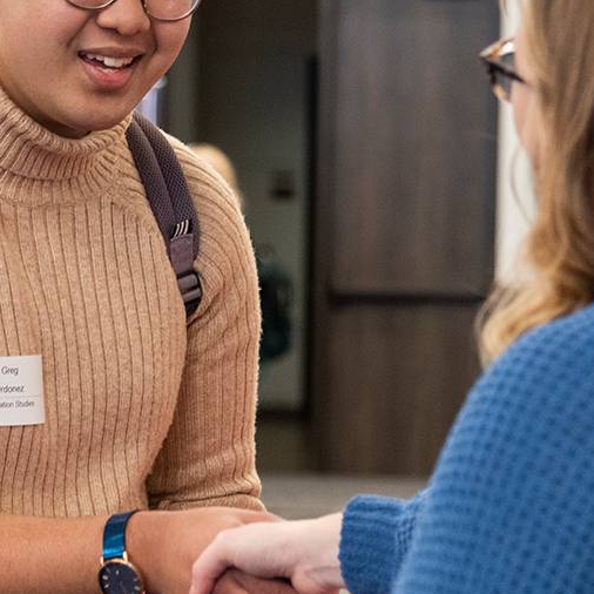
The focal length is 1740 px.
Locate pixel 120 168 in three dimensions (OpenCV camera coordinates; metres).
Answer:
(-0.18, -0.13, 1.79)

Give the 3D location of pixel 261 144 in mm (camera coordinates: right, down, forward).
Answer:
(-287, -1216, 13868)

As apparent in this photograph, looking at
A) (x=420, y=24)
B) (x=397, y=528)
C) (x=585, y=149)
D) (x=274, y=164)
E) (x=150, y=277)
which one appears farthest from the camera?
(x=274, y=164)

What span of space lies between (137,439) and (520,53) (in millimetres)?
643

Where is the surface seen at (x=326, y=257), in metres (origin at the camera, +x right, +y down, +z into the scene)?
(0.17, -0.22, 9.75)

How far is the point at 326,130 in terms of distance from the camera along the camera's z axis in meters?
9.69

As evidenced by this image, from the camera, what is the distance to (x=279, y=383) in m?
14.2

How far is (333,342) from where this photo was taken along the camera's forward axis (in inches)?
383

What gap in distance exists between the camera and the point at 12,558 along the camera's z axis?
1.46 m

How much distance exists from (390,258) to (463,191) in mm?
547

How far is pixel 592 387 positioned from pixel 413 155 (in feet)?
28.3

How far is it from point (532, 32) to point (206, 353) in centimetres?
69

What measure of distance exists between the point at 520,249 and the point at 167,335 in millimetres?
546

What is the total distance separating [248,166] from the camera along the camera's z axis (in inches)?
550

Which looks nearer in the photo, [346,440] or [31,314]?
[31,314]

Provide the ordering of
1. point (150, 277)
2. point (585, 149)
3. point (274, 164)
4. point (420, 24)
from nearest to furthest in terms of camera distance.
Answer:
point (585, 149) → point (150, 277) → point (420, 24) → point (274, 164)

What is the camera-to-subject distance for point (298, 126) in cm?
1382

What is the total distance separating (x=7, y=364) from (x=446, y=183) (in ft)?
26.9

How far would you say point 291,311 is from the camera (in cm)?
1428

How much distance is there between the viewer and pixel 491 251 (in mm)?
9687

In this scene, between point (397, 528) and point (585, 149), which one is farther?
point (397, 528)

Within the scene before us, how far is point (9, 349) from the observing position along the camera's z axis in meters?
1.62
